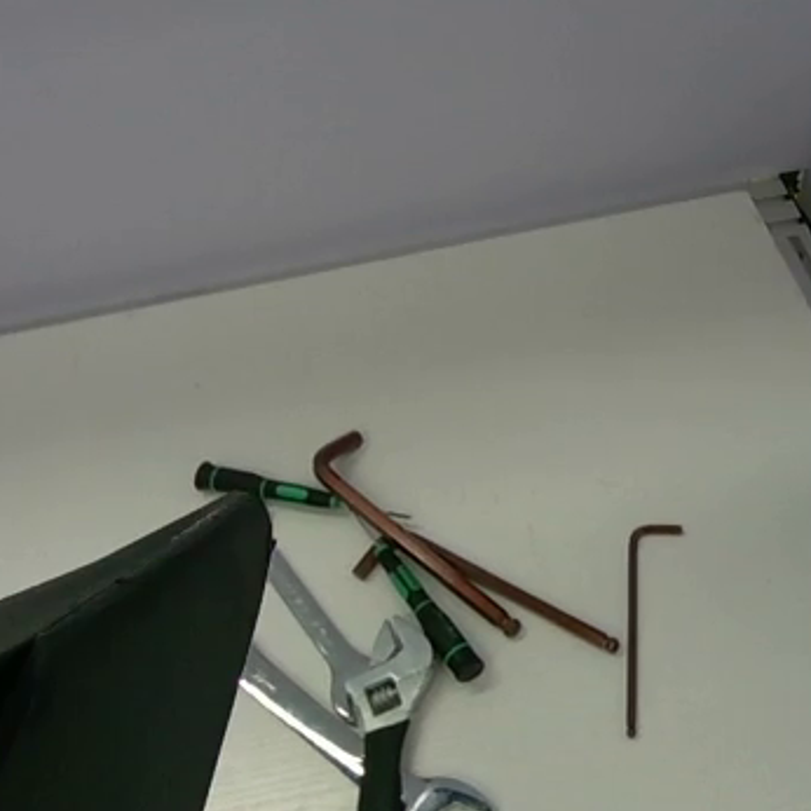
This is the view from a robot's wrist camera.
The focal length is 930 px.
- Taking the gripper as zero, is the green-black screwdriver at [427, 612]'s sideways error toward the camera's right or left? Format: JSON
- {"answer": "left"}
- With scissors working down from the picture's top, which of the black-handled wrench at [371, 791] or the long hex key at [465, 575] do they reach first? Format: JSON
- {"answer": "the long hex key"}
